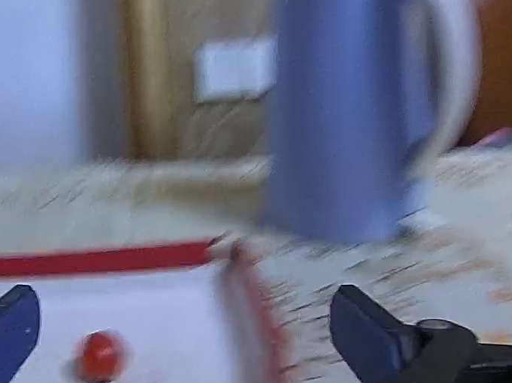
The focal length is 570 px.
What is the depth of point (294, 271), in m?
0.419
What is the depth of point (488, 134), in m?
1.041
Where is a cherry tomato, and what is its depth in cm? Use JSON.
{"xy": [101, 353], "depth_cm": 28.9}
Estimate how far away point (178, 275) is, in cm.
39.0
